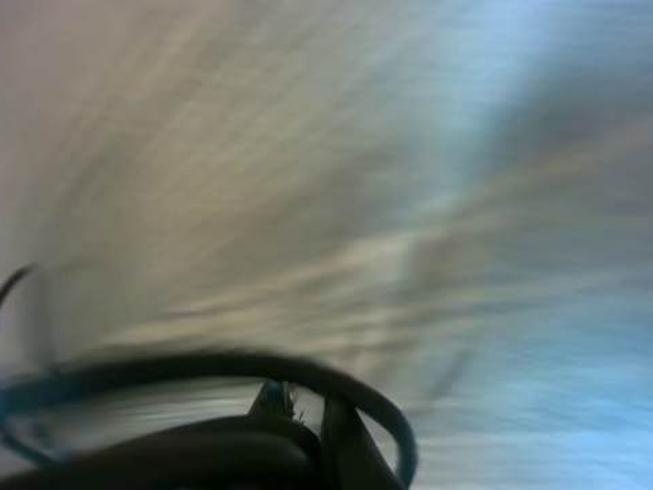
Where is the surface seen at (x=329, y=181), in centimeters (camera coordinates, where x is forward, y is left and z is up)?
(16.0, -0.1, 2.3)

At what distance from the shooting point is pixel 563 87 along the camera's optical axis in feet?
0.403

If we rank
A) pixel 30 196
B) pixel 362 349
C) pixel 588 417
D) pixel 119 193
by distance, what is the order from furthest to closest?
pixel 30 196
pixel 119 193
pixel 362 349
pixel 588 417

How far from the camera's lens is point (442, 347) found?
15.9cm

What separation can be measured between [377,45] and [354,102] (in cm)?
1.9

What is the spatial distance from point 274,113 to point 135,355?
0.153 metres

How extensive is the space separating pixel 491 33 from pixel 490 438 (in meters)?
0.136

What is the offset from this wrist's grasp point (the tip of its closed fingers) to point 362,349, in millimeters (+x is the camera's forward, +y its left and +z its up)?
(78, -16, -6)

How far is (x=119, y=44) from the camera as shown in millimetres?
183

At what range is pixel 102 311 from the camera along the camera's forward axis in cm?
23.5

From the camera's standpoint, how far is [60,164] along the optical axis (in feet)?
0.715

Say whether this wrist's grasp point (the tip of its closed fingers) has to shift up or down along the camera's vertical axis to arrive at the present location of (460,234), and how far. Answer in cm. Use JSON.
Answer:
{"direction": "up", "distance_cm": 3.8}

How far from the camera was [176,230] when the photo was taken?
0.647 feet

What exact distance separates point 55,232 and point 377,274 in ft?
0.595

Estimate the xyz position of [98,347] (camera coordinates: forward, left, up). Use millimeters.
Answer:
(245, 129, -58)

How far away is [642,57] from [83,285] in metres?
0.255

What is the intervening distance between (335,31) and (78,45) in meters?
0.125

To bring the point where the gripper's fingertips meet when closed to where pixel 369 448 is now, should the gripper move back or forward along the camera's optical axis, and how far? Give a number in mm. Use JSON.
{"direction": "back", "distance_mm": 30}

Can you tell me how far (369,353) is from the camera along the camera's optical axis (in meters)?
0.172

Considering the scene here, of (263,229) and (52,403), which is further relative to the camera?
(52,403)

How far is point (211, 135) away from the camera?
0.576ft

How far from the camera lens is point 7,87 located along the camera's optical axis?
0.722ft

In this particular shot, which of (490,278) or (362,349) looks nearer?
(490,278)

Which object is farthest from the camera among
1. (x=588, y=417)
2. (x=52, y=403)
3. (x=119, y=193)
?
(x=52, y=403)

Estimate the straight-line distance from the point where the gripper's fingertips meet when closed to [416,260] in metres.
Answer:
0.074

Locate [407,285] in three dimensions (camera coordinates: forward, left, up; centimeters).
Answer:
(15.8, -2.9, -1.4)

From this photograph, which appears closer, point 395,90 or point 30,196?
point 395,90
